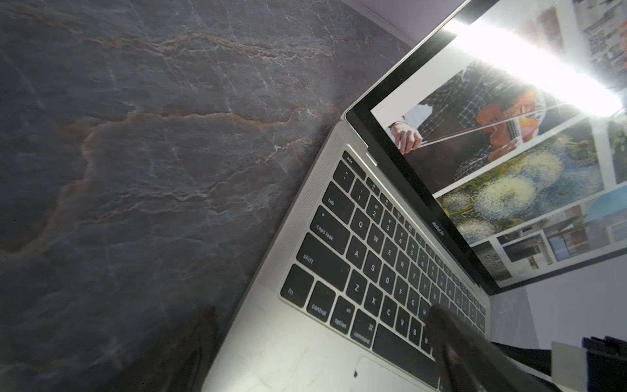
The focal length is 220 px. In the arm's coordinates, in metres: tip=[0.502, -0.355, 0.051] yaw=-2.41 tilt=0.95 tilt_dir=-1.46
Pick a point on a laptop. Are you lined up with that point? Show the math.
Laptop: at (288, 349)
Spot straight below the gripper: (286, 307)
Error right in the image ≈ 0.002 m
Error up in the image ≈ -0.019 m
Image right, in the arm's axes = (cos(yaw), sin(yaw)) = (cos(-2.41), sin(-2.41)) = (-0.744, -0.668)
Image up, in the arm's axes = (-sin(yaw), cos(yaw)) = (0.668, -0.744)
Move = error right · image right + error up · image up = 0.002 · (-0.744, -0.668) + (-0.019) · (0.668, -0.744) = (-0.014, 0.013) m
New position = tip + move = (0.502, -0.355) + (-0.014, 0.013) = (0.488, -0.342) m
Length of the move = √((-0.014)² + 0.013²) = 0.019 m
Lined up (within 0.02 m)? 0.019 < 0.02, so yes
